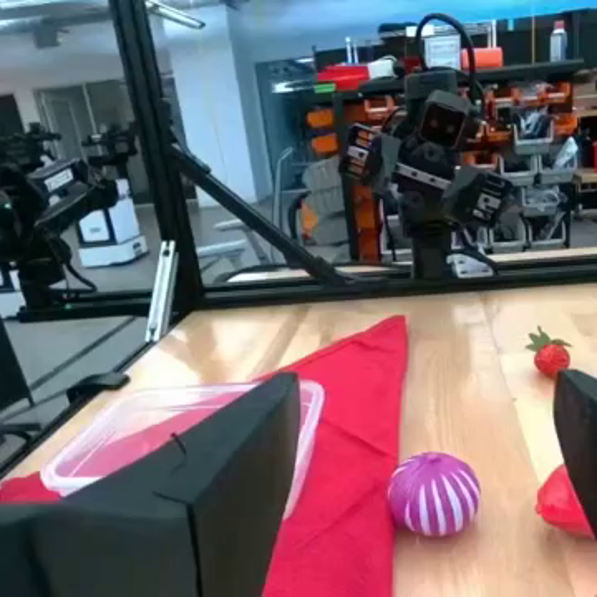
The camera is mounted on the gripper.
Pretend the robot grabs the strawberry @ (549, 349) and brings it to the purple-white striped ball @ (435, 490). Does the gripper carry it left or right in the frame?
left
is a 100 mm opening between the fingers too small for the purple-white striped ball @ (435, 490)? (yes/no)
no
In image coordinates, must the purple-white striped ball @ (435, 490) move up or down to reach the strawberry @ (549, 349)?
up
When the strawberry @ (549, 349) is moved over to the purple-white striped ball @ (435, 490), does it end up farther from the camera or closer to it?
closer
